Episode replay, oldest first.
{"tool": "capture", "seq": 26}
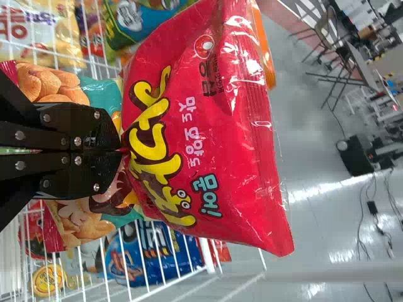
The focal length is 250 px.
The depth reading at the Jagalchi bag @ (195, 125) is 0.5 ft.
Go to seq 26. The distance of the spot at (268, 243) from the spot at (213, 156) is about 0.2 ft.
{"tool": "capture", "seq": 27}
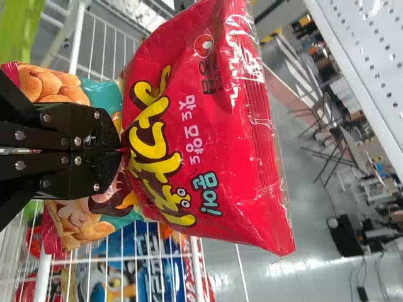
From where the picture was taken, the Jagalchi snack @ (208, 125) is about 0.5 ft away.
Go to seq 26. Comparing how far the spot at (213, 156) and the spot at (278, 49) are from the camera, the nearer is the spot at (213, 156).
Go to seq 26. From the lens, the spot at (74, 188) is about 0.5 ft away.
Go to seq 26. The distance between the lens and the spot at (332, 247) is 9.0 ft.
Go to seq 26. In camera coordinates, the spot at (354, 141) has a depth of 11.1 ft.
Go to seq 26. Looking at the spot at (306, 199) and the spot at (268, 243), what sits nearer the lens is the spot at (268, 243).
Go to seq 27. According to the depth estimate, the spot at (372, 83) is 1.1 ft from the camera.
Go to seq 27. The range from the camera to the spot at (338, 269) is 10.6 ft.
